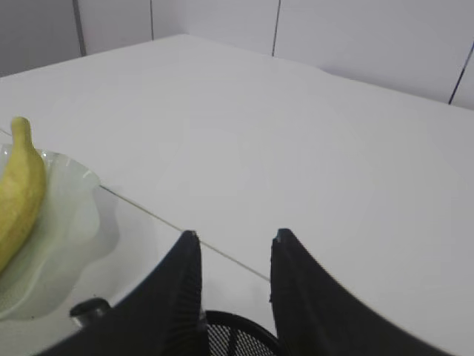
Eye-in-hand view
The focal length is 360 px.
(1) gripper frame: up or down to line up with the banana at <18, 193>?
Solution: down
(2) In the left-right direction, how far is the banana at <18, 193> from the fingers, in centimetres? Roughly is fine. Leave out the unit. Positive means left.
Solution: 20
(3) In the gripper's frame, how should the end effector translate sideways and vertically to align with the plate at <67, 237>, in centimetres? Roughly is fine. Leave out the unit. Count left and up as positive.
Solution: [14, -12]
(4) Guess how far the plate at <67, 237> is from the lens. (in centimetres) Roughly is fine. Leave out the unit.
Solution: 32
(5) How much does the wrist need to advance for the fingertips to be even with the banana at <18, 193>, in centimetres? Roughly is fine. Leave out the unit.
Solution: 20
